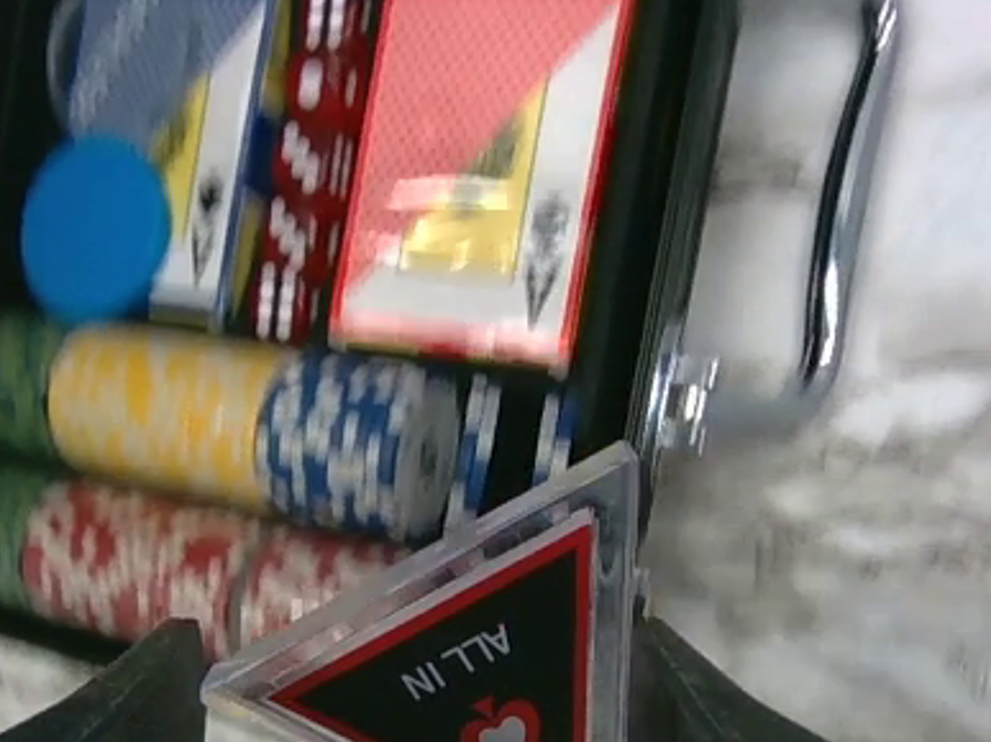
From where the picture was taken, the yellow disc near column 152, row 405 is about 0.255 meters away.
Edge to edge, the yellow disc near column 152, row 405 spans 0.040 meters.
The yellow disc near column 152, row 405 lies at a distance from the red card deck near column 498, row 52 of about 0.121 meters.
